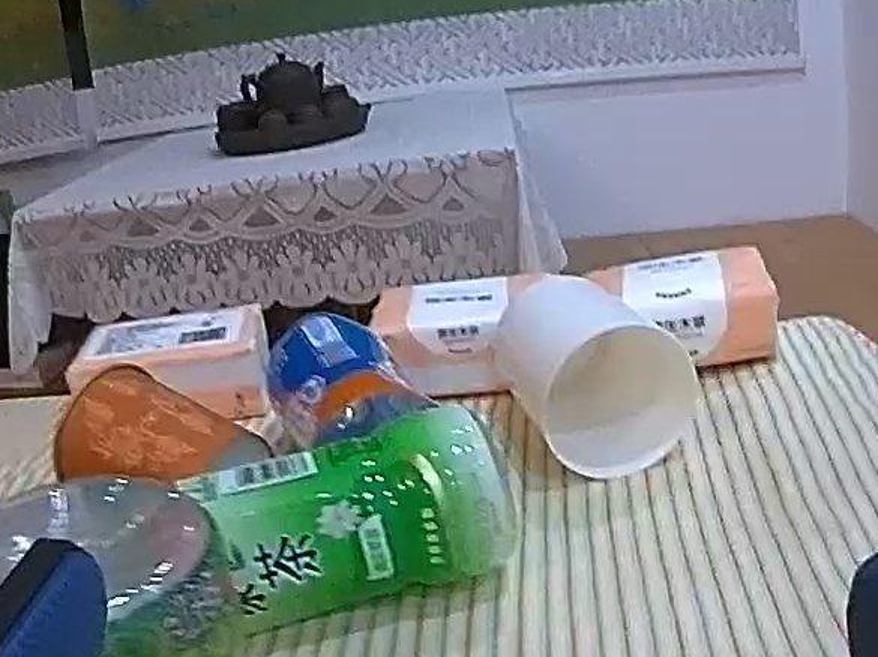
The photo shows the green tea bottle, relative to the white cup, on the left.
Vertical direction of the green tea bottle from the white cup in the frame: down
